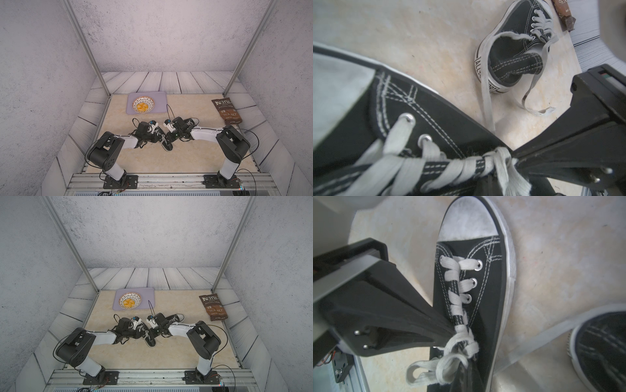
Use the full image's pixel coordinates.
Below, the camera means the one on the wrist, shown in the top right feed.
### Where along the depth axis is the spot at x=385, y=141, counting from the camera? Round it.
About 7 centimeters.

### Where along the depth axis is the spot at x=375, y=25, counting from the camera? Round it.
About 11 centimeters.

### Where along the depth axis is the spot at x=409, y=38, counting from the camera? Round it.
About 12 centimeters.

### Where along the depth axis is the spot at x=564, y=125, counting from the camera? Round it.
About 8 centimeters.

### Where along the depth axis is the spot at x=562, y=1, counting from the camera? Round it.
About 41 centimeters.

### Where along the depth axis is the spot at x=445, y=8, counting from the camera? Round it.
About 15 centimeters.

